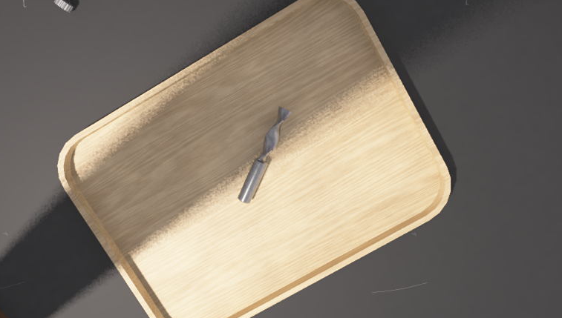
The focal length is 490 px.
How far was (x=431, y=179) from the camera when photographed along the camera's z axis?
0.430 m

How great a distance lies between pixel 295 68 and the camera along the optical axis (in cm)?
41.4

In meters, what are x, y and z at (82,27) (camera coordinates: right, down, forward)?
(-0.166, -0.110, 0.411)

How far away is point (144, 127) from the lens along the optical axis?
16.57 inches

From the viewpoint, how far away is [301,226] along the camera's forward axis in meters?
0.435

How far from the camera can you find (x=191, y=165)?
426mm

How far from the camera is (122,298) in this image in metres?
0.448

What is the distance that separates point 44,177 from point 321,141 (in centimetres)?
24.6

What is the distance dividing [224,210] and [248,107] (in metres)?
0.094

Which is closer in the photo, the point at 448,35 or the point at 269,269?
the point at 448,35

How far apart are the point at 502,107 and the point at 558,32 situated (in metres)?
0.074

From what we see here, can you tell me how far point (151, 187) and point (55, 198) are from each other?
8.7 centimetres

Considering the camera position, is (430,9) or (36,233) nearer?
(430,9)

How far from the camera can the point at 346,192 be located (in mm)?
431

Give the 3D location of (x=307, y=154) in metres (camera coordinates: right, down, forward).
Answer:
(0.023, -0.004, 0.425)

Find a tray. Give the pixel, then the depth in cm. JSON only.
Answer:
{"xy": [208, 144], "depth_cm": 42.4}

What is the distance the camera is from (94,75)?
16.42 inches
